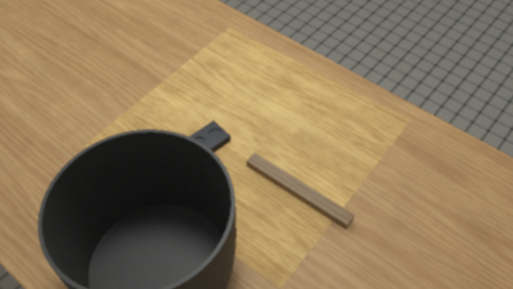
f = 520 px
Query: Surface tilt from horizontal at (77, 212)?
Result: 87°.
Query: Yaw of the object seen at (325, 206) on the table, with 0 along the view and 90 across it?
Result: 52°.
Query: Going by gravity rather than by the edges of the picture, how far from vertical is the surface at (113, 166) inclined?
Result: 1°.
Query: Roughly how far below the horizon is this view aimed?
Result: 52°.
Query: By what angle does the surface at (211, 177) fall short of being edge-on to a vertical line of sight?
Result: 1°.
